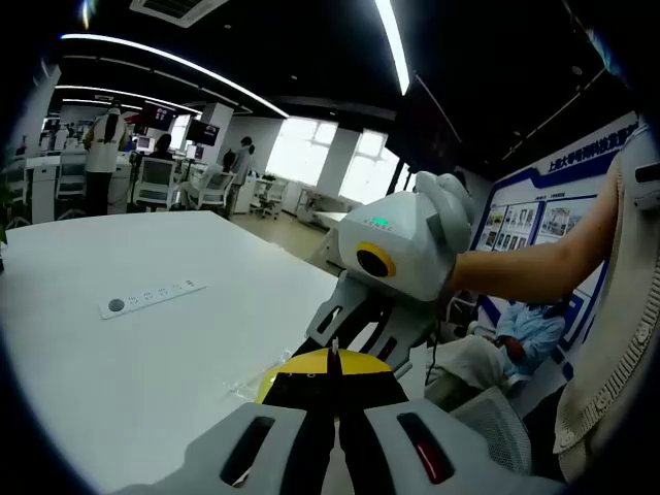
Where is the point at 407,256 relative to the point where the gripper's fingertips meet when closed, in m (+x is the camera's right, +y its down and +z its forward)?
(0.040, -0.046, -0.018)

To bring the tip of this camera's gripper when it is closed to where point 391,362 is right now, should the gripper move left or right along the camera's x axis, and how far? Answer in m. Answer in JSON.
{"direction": "right", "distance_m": 0.040}

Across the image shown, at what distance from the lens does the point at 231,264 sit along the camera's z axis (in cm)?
63.6

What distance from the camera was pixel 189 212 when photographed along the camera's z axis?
91.6 centimetres

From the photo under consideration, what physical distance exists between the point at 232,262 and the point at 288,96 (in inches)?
195.87

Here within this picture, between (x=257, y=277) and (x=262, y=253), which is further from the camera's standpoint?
(x=262, y=253)

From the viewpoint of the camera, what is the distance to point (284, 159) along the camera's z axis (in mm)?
5380

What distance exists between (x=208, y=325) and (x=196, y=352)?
8.0 cm

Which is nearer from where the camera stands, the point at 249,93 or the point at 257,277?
the point at 257,277

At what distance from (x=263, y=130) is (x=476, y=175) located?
5.605 m

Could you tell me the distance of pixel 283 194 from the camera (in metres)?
4.788

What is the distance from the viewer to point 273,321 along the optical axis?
18.44 inches

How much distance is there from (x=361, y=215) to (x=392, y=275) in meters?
0.039

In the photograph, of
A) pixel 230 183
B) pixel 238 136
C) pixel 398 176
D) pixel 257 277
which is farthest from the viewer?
pixel 238 136

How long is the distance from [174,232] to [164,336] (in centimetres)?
53.7

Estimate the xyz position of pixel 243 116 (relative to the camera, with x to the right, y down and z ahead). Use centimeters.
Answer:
(-278.1, -408.1, 546.0)

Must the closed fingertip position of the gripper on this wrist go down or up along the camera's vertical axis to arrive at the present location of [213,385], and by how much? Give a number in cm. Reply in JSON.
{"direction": "down", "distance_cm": 16.3}

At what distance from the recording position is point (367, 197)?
486.3 cm

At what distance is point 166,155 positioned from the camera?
1.894 m

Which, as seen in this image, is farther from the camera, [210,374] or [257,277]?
[257,277]

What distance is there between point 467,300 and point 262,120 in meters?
6.447

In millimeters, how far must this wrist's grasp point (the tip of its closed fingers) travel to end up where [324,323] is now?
41

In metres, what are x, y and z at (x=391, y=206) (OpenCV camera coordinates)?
(0.034, -0.024, 0.123)

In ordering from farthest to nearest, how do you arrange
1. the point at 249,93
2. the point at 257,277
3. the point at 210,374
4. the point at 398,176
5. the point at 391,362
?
the point at 249,93
the point at 398,176
the point at 257,277
the point at 210,374
the point at 391,362

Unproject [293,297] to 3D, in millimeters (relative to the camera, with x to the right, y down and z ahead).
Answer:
(-113, 139, 595)

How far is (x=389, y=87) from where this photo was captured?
2.820 m

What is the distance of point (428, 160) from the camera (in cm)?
82.7
